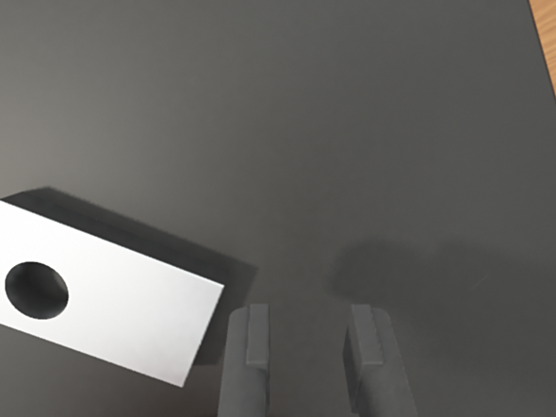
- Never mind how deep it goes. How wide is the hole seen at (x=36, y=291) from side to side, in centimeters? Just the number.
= 2.5
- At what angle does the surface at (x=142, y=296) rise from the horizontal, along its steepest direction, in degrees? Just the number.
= 0
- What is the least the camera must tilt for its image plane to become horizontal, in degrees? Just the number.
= 15
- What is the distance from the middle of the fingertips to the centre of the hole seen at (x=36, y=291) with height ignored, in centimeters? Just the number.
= 10.1
